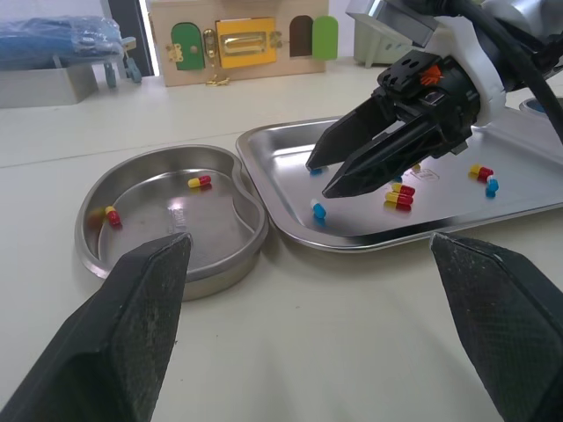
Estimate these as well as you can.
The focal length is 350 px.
Relative to the camera, pixel (350, 249) sits at a depth of 19 centimeters.
The distance from the camera to pixel (162, 294) is 8 centimeters.
Comparing pixel (244, 333) and pixel (372, 178), the smaller distance from the camera belongs to pixel (244, 333).
The distance from the camera to pixel (254, 221) is 23 centimeters.
